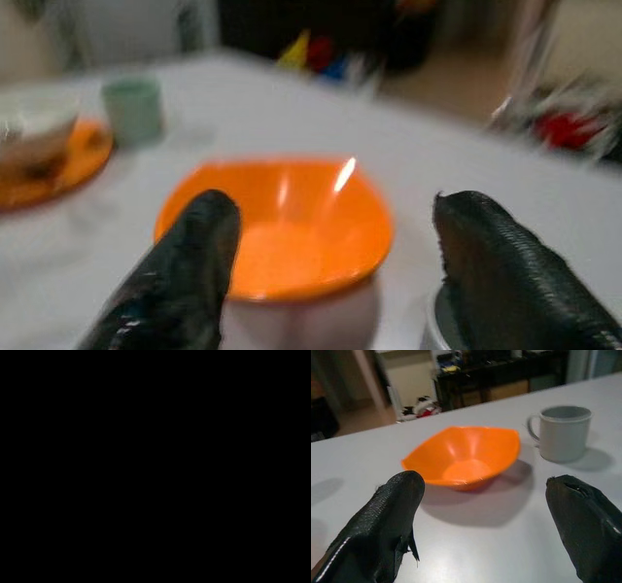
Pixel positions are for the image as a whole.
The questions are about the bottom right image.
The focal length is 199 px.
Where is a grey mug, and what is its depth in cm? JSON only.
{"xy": [563, 431], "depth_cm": 31.8}
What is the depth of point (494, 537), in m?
0.246
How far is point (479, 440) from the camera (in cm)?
39.2
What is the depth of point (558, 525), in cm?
9.0
